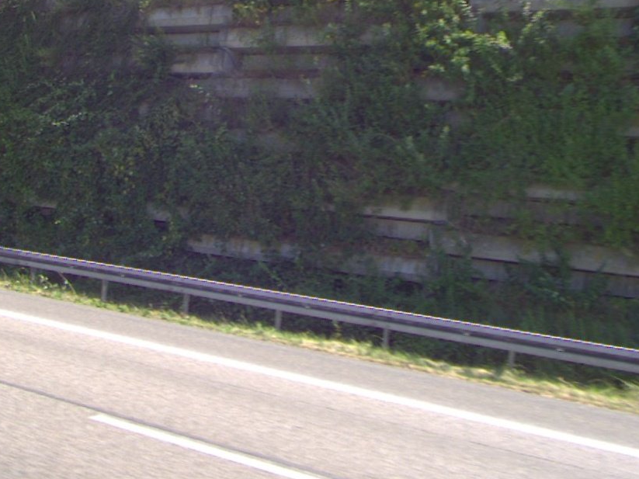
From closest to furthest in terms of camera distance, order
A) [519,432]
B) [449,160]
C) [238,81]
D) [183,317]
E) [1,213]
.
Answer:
[519,432] → [183,317] → [449,160] → [238,81] → [1,213]

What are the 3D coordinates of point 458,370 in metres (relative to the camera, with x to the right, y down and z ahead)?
(2.06, 1.92, 12.10)

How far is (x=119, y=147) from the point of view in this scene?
18.7 m

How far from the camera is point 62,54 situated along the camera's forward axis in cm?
2065

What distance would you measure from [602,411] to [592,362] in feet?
3.29

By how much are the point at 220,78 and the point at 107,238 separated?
4.77m

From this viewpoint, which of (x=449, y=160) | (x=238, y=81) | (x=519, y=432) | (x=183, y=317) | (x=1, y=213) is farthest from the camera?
(x=1, y=213)

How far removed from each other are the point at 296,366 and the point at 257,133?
8.34 metres

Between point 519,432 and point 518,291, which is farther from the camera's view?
point 518,291

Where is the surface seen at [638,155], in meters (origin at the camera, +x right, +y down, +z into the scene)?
(5.50, -1.42, 14.45)

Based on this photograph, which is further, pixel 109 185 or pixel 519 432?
pixel 109 185

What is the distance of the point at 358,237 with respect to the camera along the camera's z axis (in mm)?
16481

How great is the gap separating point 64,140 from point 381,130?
27.9 feet

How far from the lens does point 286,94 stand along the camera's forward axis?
18.0m

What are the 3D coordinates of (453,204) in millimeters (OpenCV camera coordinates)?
(2622, -673, 16033)

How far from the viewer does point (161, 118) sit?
61.2 feet

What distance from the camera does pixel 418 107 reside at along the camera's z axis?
16.8 meters

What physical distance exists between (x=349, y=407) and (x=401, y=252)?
26.7 ft

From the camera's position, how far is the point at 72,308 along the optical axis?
1372cm

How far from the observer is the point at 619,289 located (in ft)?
50.4

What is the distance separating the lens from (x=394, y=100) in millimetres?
16629

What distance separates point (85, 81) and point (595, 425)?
1557 centimetres

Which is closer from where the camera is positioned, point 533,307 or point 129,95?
point 533,307
